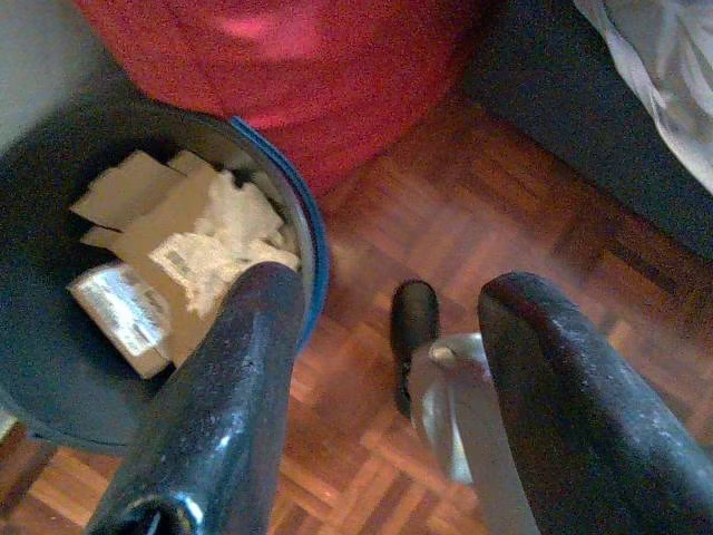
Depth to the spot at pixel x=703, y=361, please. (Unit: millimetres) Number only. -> 680
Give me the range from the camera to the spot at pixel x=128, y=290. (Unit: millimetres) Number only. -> 514
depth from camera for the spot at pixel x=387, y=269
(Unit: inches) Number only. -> 26.8
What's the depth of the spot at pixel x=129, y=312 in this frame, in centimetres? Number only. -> 50.7
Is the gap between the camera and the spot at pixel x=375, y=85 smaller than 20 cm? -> No
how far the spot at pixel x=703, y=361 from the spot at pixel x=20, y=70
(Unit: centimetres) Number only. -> 90.4
